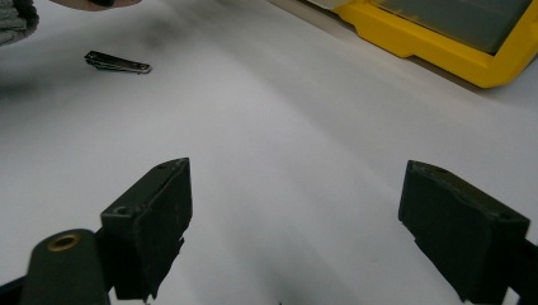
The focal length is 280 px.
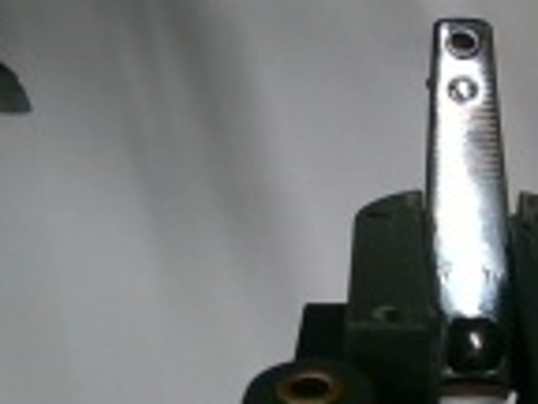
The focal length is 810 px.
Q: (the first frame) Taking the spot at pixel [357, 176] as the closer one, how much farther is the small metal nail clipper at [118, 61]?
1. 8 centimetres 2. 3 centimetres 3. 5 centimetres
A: 1
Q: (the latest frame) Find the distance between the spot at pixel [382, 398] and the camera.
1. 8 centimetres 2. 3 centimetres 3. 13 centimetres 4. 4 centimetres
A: 1
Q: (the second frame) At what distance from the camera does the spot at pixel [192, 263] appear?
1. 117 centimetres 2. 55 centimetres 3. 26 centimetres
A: 3
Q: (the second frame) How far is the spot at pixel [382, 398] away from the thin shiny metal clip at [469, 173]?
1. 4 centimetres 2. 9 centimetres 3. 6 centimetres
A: 1
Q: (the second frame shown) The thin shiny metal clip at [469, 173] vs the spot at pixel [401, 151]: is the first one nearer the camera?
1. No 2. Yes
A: 2
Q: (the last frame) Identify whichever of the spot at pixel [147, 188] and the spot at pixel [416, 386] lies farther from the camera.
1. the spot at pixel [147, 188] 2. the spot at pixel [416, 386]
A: 1
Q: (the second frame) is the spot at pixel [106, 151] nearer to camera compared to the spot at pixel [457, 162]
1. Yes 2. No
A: 2
